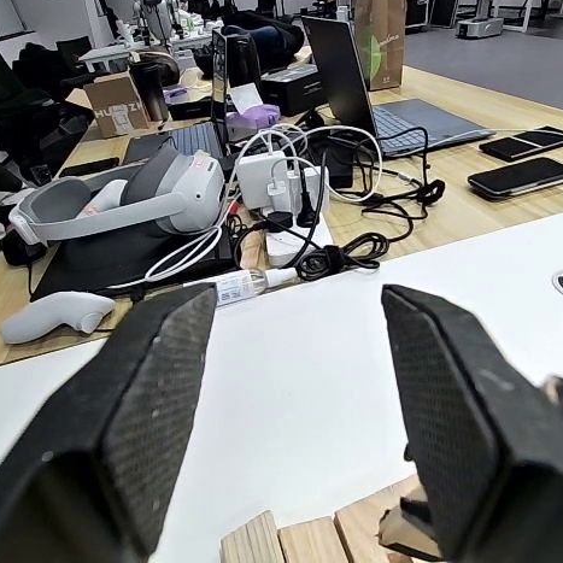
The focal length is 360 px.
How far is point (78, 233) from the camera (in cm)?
48.3
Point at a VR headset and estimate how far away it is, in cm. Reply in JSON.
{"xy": [172, 192], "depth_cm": 47.5}
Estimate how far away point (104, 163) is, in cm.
91.3
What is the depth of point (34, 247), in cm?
58.2
